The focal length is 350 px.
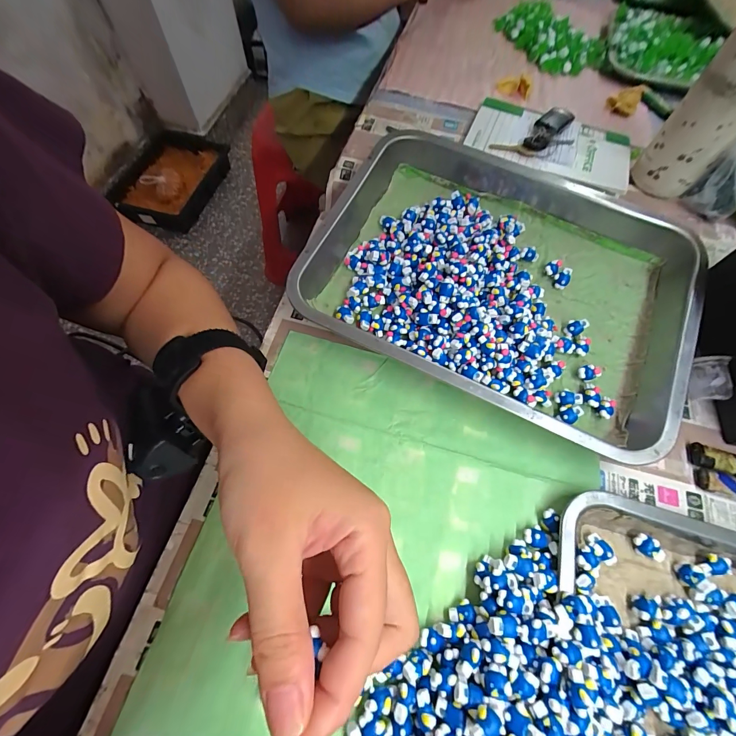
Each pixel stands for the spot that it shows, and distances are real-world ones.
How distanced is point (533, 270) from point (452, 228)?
10.3 centimetres

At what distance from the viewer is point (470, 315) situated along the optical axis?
0.326 m

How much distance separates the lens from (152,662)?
0.230 meters

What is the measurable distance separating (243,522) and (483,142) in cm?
48.7

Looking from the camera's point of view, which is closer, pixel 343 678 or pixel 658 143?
pixel 343 678

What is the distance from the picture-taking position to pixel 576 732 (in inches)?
7.97

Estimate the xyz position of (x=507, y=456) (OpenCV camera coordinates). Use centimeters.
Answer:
(12.1, 7.7, 30.2)

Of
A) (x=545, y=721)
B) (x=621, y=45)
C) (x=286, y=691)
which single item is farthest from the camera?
(x=621, y=45)

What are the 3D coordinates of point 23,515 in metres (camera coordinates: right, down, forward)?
(-0.136, 0.059, 0.139)

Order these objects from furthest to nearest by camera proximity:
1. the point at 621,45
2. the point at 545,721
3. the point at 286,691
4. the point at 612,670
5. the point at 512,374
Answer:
the point at 621,45
the point at 512,374
the point at 612,670
the point at 545,721
the point at 286,691

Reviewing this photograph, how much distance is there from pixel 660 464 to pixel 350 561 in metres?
0.317

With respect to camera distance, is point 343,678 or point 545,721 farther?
point 545,721

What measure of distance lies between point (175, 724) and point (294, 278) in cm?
32.5

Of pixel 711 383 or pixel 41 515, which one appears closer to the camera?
pixel 41 515

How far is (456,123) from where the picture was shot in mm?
510

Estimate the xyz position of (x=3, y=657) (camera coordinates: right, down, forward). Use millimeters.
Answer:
(-141, 112, 136)

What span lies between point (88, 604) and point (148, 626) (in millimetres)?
78

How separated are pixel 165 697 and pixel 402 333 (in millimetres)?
315

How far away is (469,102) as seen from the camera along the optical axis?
525 mm

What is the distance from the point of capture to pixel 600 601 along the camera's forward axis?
0.823 ft

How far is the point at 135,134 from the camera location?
151.9 centimetres

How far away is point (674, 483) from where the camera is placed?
300 mm

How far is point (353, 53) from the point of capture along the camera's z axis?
2.406 feet
